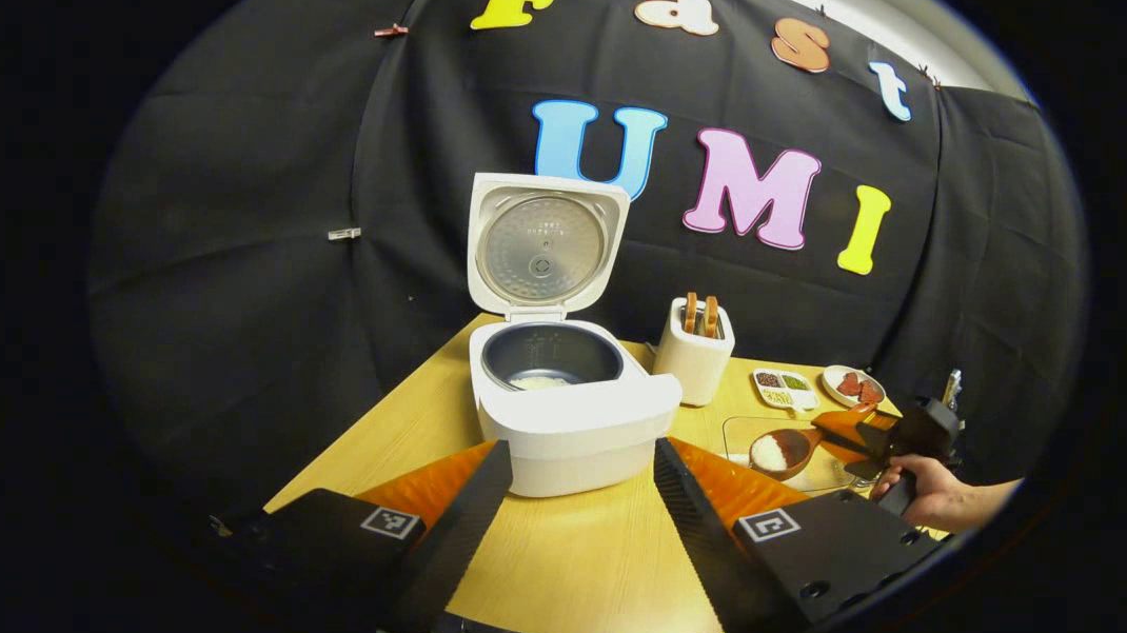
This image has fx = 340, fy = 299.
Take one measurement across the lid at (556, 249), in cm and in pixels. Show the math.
Real size ≈ 22.8 cm
Edges: (468, 242), (614, 255)
Size in the image = √((614 − 468)² + (255 − 242)²) = 147 px
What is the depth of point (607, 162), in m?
0.757
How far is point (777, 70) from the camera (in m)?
0.603
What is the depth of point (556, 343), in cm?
55.3
